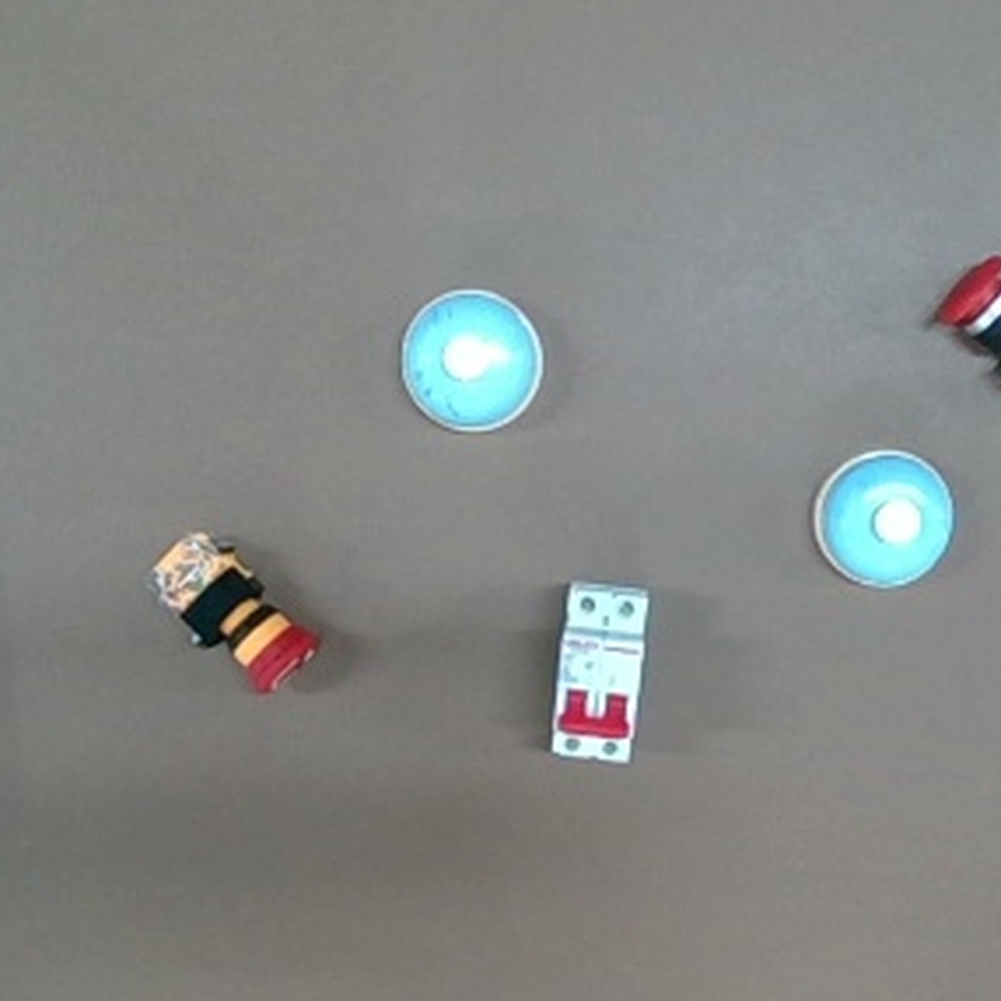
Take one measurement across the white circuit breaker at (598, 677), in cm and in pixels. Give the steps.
Actual span ≈ 7.7 cm
Endpoints: (590, 756), (609, 586)
Span in pixels = sqrt((609 - 590)^2 + (756 - 586)^2) = 171 px
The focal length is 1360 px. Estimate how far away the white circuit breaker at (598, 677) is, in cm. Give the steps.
Distance from the camera = focal length * actual span / span in pixels = 1360 * 7.7 / 171 = 61.2 cm
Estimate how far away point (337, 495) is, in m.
0.64
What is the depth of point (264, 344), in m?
0.63
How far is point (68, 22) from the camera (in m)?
0.60
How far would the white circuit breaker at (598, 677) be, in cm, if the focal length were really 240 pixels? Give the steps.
Distance from the camera = focal length * actual span / span in pixels = 240 * 7.7 / 171 = 10.8 cm
